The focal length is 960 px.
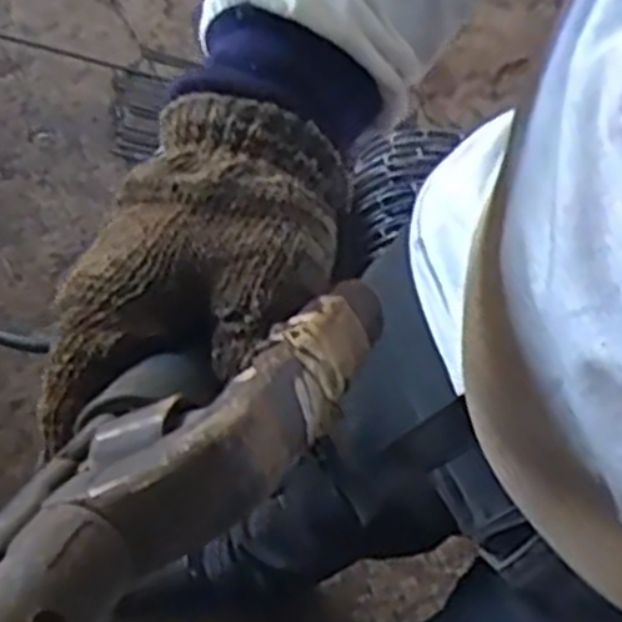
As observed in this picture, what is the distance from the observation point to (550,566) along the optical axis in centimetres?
48.0

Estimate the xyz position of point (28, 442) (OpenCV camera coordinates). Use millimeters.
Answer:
(-372, 173, 1221)

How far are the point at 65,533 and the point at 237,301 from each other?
0.111m

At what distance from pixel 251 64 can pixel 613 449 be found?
6.83 inches

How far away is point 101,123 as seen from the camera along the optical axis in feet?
4.876

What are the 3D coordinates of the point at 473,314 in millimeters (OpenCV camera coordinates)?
(62, 2, 384)

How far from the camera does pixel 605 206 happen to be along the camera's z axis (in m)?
0.306

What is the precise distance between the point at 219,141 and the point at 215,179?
2.5cm

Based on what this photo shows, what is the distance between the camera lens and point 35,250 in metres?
1.350

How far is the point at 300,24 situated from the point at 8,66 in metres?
1.313

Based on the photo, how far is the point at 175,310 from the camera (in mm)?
296

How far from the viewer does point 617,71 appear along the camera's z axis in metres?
0.307

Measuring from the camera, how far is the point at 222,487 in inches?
8.61

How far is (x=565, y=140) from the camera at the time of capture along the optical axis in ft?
1.066

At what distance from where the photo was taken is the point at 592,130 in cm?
31.3

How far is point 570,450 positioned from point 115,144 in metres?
1.247

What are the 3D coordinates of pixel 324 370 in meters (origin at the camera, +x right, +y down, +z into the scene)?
(0.003, 0.016, 0.258)
